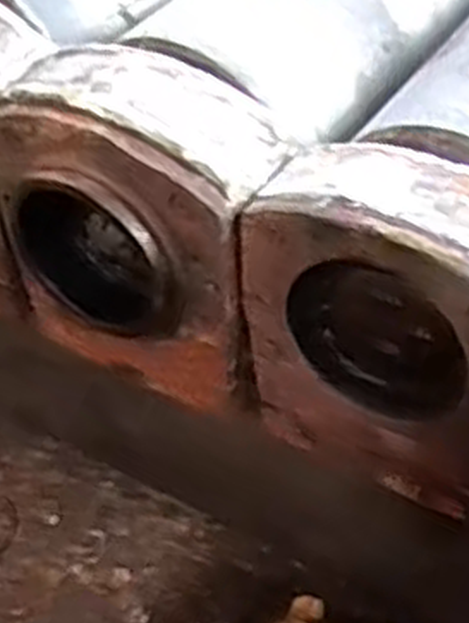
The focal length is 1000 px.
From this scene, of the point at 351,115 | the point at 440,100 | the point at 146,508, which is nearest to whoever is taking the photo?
the point at 440,100

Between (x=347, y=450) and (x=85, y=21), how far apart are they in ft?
1.013

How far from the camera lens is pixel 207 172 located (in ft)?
1.684

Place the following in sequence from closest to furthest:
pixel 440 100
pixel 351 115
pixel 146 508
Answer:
pixel 440 100 < pixel 351 115 < pixel 146 508

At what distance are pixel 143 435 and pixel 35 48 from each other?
14.07 inches

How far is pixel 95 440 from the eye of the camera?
888 mm

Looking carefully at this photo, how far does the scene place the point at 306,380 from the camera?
557mm

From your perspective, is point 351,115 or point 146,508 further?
point 146,508

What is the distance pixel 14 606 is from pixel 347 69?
0.541 metres

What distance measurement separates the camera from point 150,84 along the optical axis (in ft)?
1.771

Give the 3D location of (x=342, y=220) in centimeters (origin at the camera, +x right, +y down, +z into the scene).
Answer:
(5.1, -4.2, 47.5)

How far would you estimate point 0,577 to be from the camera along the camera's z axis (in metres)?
0.892

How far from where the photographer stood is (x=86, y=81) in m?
0.555

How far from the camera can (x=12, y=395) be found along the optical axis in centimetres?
90.5

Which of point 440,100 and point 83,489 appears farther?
point 83,489

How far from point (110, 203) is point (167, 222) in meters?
0.029

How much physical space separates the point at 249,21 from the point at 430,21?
14.3 centimetres

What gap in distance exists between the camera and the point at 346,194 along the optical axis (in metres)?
0.488

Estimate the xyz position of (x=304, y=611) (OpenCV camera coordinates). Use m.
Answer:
(0.059, 0.255, 0.826)

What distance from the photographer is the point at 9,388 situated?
90.1 cm

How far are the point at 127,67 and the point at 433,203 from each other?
179mm

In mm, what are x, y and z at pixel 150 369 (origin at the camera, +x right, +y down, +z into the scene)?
(-51, 37, 626)

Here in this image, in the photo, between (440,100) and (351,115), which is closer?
(440,100)
